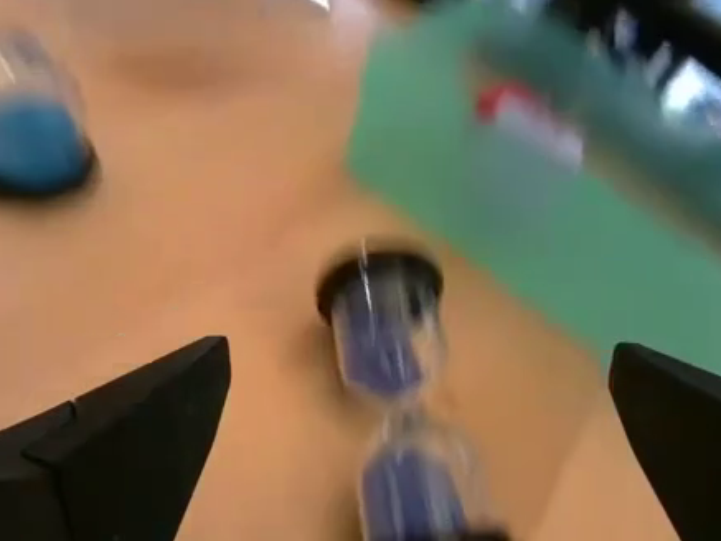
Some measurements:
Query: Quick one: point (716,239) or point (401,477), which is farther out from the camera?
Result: point (716,239)
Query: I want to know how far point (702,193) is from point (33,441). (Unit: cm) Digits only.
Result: 42.2
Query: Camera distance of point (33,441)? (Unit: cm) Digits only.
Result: 6.4
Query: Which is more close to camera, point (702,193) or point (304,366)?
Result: point (304,366)
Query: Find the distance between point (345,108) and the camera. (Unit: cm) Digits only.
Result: 31.8
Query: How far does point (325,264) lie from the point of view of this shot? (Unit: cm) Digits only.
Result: 23.0
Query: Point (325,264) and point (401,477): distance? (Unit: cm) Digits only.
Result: 10.4
